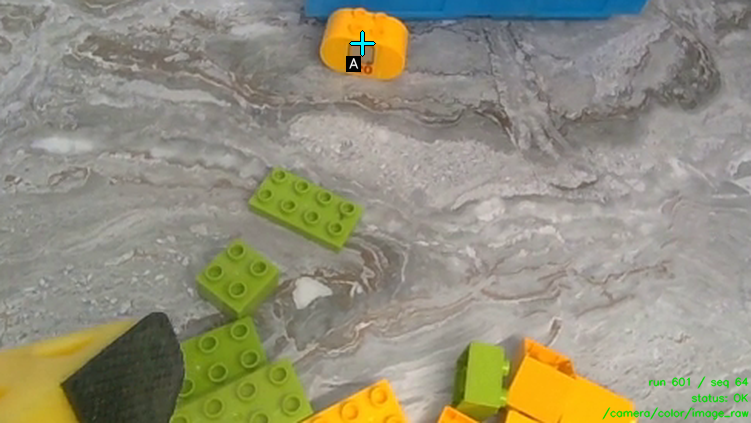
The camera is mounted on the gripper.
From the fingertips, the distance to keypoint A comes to 0.367 meters.
